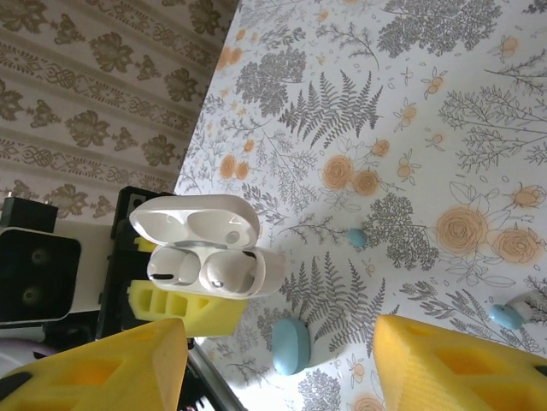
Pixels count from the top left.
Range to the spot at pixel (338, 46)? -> approximately 421 millimetres
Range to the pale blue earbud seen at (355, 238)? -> approximately 345 millimetres
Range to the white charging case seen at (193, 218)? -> approximately 129 millimetres
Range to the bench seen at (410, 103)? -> approximately 340 millimetres
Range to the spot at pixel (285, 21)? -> approximately 504 millimetres
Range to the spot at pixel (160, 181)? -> approximately 720 millimetres
